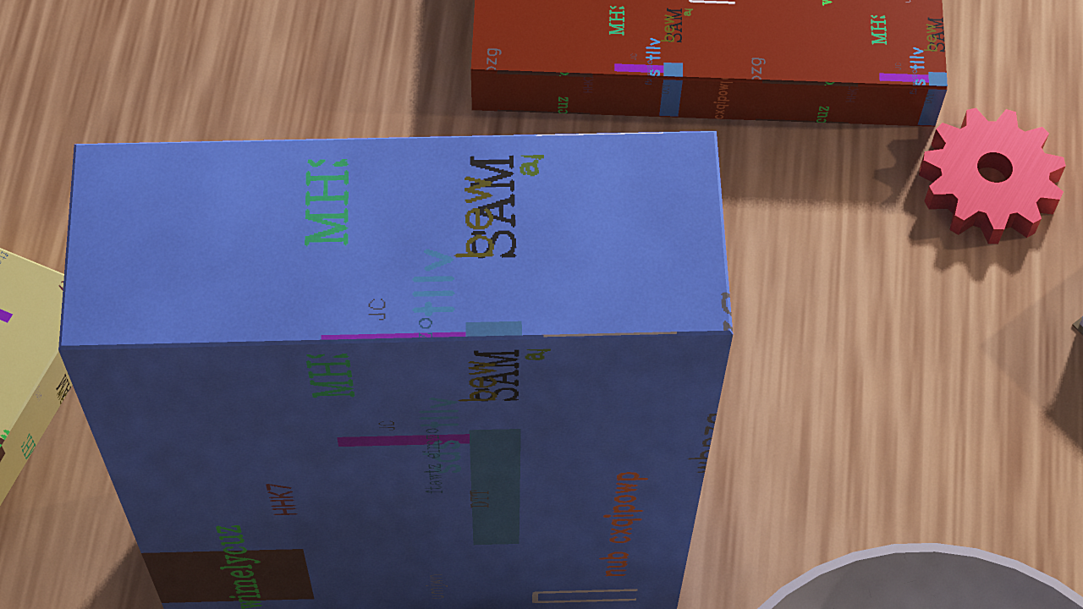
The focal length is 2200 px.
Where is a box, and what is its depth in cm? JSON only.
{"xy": [403, 364], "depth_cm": 55.0}
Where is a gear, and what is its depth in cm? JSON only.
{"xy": [984, 195], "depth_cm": 80.3}
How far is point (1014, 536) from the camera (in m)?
0.754
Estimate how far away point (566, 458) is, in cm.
60.6
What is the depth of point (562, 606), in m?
0.714
